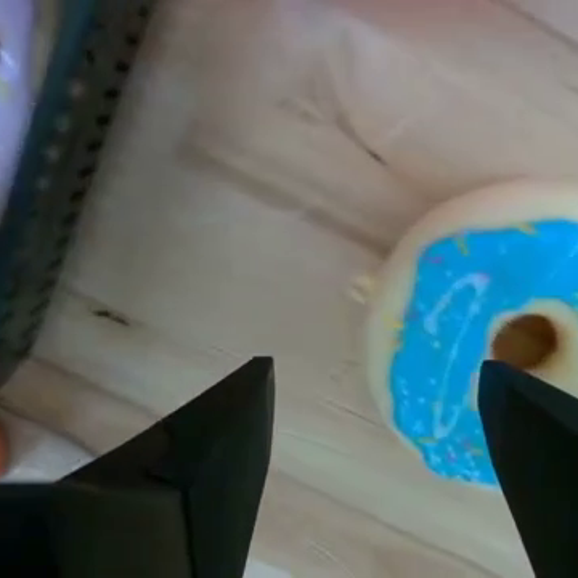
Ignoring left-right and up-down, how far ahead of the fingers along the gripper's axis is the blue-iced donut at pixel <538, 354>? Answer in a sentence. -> Along where the gripper points, the separation between its tips and the blue-iced donut at pixel <538, 354> is 19 millimetres.
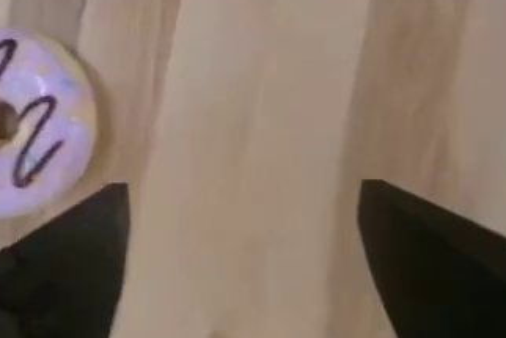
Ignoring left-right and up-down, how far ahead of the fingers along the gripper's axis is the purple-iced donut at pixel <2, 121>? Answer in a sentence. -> Along where the gripper points, the separation between its tips and the purple-iced donut at pixel <2, 121> is 111 millimetres.
